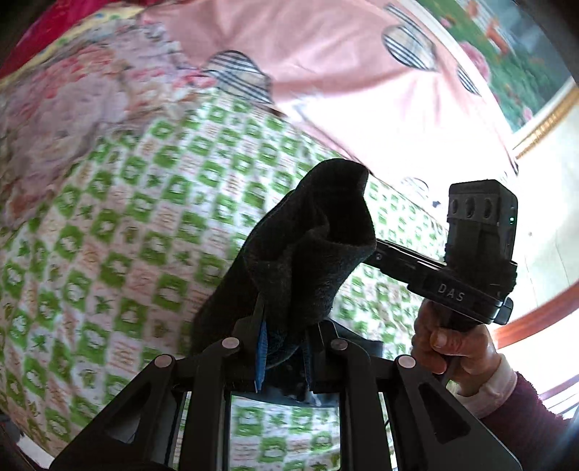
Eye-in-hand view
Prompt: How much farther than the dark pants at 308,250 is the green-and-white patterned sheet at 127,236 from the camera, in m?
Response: 0.145 meters.

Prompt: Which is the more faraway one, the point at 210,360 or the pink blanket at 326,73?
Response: The pink blanket at 326,73.

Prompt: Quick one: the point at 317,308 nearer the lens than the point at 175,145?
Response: Yes.

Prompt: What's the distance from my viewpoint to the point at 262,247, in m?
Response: 0.103 meters.

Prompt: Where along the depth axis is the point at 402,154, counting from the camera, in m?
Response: 0.470 meters.

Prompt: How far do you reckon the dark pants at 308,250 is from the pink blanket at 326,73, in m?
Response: 0.430 meters.

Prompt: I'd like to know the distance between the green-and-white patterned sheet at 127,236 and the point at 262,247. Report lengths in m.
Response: 0.238 meters.

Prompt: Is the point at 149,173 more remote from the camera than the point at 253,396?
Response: Yes.

